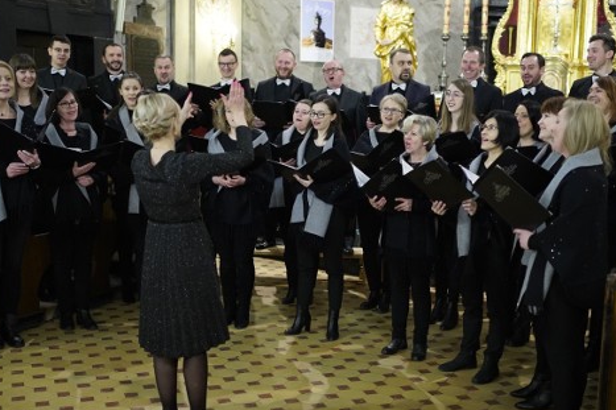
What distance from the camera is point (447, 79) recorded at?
13.2 meters

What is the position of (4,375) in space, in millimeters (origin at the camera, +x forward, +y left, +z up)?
(4729, 1762, -990)

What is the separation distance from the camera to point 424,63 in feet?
44.2

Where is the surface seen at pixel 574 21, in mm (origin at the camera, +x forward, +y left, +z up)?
(12045, -3996, 2750)

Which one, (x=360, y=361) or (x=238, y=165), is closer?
(x=238, y=165)

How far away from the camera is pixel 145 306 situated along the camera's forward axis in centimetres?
359

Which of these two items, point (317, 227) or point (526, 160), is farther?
point (317, 227)

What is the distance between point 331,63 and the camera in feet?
23.1

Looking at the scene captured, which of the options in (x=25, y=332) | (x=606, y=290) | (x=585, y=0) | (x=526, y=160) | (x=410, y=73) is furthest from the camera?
(x=585, y=0)

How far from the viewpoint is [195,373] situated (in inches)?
143

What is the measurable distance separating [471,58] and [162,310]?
13.4 feet

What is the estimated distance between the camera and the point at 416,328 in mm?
4998

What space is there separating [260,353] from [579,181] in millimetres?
2560

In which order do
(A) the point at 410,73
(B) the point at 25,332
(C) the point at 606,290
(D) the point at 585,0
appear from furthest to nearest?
1. (D) the point at 585,0
2. (A) the point at 410,73
3. (B) the point at 25,332
4. (C) the point at 606,290

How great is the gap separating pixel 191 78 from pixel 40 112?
5.46 meters

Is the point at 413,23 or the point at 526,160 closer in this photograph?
the point at 526,160

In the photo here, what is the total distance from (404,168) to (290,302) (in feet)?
6.89

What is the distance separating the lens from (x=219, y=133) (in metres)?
5.32

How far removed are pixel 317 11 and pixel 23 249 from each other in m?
8.33

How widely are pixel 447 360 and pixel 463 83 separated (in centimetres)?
178

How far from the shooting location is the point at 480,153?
4.88 meters

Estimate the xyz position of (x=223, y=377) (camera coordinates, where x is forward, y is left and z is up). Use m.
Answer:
(4.71, 0.49, -1.01)

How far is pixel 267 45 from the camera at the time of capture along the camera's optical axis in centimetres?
1213
